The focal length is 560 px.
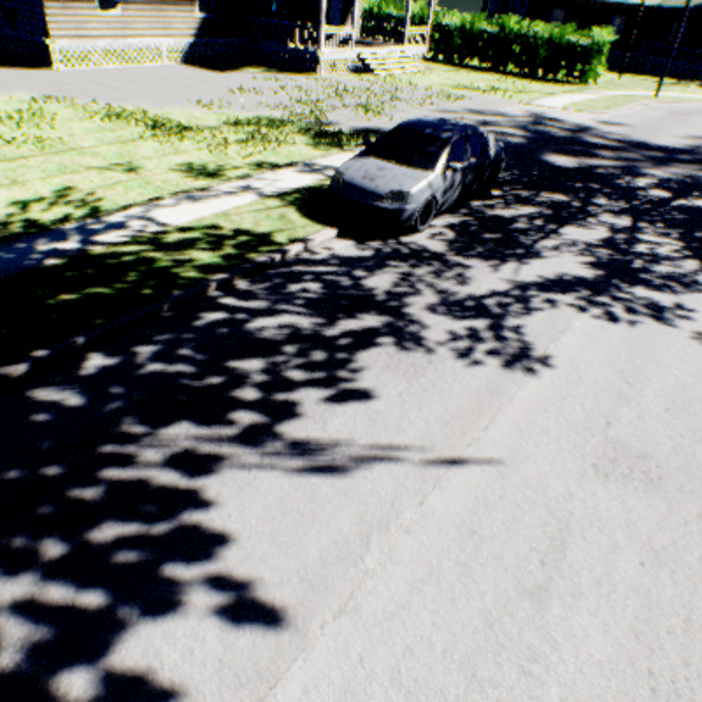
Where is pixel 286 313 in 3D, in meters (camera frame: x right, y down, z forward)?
(-0.89, -0.54, 7.84)

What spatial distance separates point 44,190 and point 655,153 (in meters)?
18.1

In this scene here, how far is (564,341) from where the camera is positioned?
779 cm

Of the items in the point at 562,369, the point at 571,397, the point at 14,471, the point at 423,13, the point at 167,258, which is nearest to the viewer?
the point at 14,471

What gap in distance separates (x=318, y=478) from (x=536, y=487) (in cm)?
211

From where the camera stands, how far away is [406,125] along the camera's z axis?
1139 cm

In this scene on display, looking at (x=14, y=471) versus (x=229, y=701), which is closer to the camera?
(x=229, y=701)

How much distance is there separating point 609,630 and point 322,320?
490cm

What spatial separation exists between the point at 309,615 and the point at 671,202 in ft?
45.5

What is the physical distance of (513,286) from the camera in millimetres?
9086

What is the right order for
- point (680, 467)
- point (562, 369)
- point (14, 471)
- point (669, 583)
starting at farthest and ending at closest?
1. point (562, 369)
2. point (680, 467)
3. point (14, 471)
4. point (669, 583)

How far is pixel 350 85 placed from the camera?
2494 centimetres

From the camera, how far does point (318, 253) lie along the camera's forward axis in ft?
31.5

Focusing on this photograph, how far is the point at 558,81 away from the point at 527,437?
3344 centimetres

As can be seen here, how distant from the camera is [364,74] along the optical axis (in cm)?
2814

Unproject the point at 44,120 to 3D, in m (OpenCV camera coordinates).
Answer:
(-8.41, -6.37, 15.38)

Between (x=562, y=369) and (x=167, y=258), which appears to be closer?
(x=562, y=369)

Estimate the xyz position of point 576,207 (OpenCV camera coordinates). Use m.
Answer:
(5.24, -3.34, 12.81)

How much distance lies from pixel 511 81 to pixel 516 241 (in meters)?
24.7

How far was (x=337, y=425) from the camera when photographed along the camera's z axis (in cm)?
598

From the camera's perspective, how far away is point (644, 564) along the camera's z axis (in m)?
4.83

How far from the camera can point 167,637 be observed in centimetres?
403

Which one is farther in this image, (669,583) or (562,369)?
(562,369)
